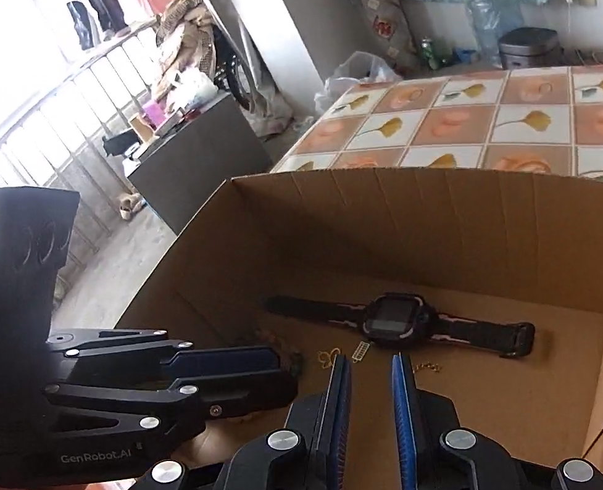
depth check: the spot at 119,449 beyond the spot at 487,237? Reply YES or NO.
NO
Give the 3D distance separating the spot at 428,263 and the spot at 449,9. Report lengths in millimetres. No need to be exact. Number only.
1918
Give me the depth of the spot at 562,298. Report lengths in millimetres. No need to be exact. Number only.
201
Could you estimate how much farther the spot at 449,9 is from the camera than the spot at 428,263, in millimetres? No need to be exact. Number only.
1321
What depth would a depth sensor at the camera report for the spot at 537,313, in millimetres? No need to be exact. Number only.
215
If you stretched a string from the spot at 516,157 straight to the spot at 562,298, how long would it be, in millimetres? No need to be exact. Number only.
191
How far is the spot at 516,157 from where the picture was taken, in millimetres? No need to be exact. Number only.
335
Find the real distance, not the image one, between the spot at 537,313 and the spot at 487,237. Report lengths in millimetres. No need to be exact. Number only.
69
